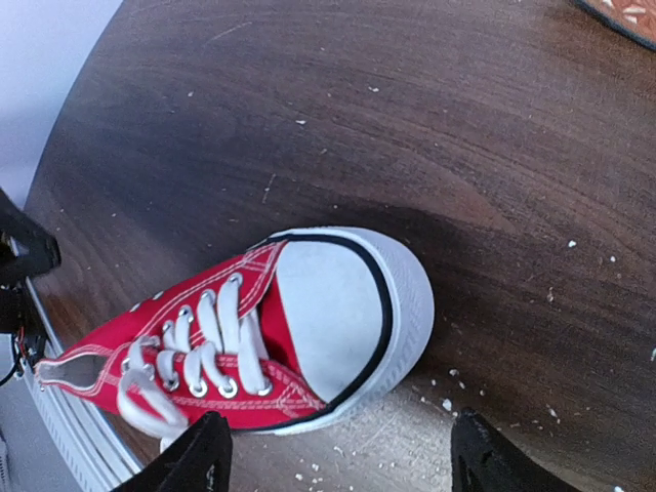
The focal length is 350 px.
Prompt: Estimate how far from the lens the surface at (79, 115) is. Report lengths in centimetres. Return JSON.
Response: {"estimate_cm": 36.0}

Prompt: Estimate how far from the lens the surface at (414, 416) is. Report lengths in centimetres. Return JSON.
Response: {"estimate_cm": 14.5}

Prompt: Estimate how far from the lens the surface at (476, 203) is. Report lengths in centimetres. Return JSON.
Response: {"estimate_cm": 15.0}

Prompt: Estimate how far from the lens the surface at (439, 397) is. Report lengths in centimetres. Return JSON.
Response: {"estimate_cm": 14.2}

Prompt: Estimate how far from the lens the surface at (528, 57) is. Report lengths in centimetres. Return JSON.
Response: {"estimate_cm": 14.8}

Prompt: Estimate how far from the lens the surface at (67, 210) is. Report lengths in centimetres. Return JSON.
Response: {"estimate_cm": 32.1}

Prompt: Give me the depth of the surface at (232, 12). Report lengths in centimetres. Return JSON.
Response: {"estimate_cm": 25.5}

